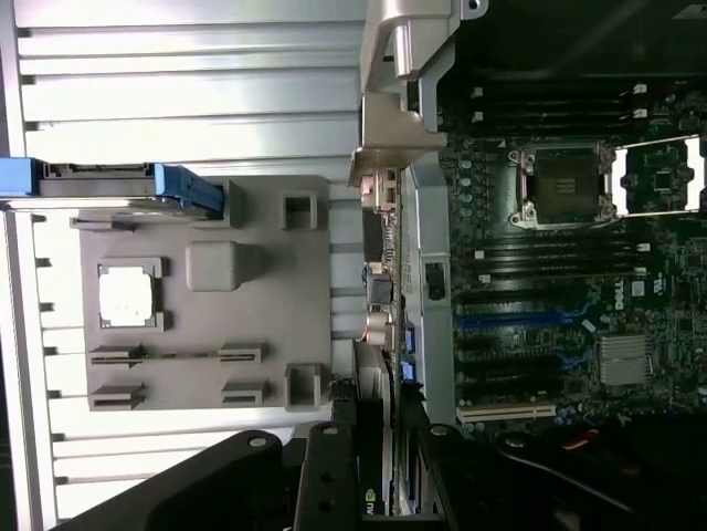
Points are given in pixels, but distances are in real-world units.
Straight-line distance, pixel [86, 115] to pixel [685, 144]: 509 mm.
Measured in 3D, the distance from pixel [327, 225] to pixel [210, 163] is 119 mm.
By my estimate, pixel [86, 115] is 385 mm from the camera.
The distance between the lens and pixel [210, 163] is 390 mm.
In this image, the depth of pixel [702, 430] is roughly 391 mm.
